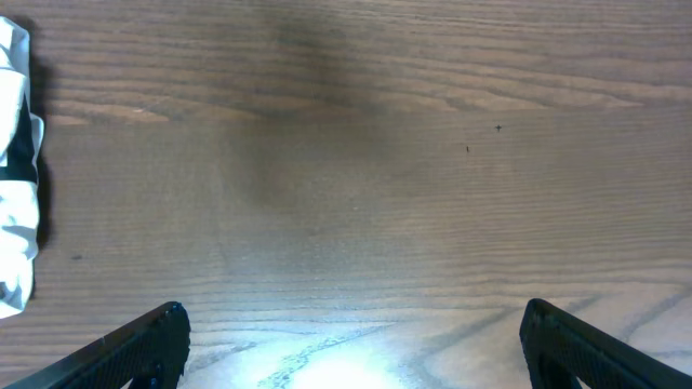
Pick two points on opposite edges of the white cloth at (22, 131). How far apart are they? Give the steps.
Physical size ≈ 21.1 cm
Edge pixels: (22, 29), (22, 310)
Size in pixels = 310 − 29 = 281 px
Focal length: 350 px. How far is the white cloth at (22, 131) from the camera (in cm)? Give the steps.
Depth = focal length × physical size / size in pixels = 350 × 21.1 / 281 = 26.3 cm
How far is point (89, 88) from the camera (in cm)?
28.2
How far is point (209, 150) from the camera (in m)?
0.289
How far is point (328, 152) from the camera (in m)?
0.302
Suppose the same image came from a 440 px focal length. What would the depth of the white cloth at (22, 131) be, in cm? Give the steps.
Depth = focal length × physical size / size in pixels = 440 × 21.1 / 281 = 33.0 cm
